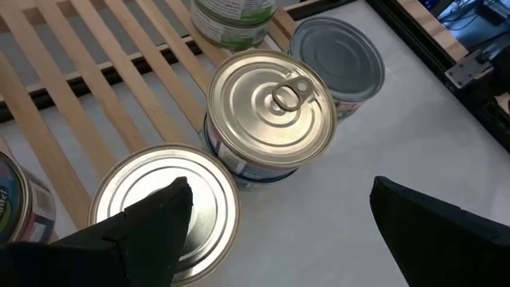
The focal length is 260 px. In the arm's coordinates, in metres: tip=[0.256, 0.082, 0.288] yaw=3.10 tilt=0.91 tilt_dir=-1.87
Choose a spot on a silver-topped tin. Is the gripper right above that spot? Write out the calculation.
Silver-topped tin: pixel (154, 166)
Going straight down, the gripper lands at: (242, 224)
Offset right in the picture ≈ -0.058 m
Offset up in the picture ≈ 0.032 m
Picture right, in the arm's axes = (cos(yaw), sin(yaw)) = (cos(3.10), sin(3.10)) = (-0.999, 0.042)
Picture up, in the arm's axes = (-sin(yaw), cos(yaw)) = (-0.042, -0.999)
Move = offset right × picture right + offset up × picture up = -0.058 × (-0.999, 0.042) + 0.032 × (-0.042, -0.999) = (0.057, -0.034) m
Target = tip + move = (0.256, 0.082) + (0.057, -0.034) = (0.313, 0.048) m
Distance to move = √(0.057² + (-0.034)²) = 0.066 m
Lined up (within 0.02 m)? 0.066 ≥ 0.02, so no
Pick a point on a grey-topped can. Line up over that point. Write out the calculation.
Grey-topped can: pixel (330, 45)
Going straight down, the gripper lands at: (242, 224)
Offset right in the picture ≈ 0.064 m
Offset up in the picture ≈ 0.148 m
Picture right, in the arm's axes = (cos(yaw), sin(yaw)) = (cos(3.10), sin(3.10)) = (-0.999, 0.042)
Picture up, in the arm's axes = (-sin(yaw), cos(yaw)) = (-0.042, -0.999)
Move = offset right × picture right + offset up × picture up = 0.064 × (-0.999, 0.042) + 0.148 × (-0.042, -0.999) = (-0.070, -0.145) m
Target = tip + move = (0.256, 0.082) + (-0.070, -0.145) = (0.186, -0.063) m
Distance to move = √((-0.070)² + (-0.145)²) = 0.161 m
Already lined up (within 0.02 m)? 0.161 ≥ 0.02, so no
